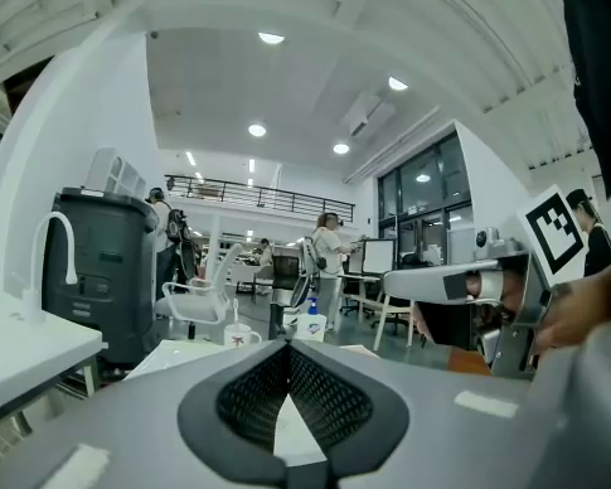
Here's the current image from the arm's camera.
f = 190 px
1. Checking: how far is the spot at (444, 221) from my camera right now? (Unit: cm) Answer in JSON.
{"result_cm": 431}
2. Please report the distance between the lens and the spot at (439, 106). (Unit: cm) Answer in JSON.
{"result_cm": 354}
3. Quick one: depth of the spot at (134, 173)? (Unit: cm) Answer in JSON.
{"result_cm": 190}
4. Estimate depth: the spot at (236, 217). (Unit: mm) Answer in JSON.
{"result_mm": 5832}
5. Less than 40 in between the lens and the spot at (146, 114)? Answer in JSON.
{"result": false}
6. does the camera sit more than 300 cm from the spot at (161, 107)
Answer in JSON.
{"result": true}
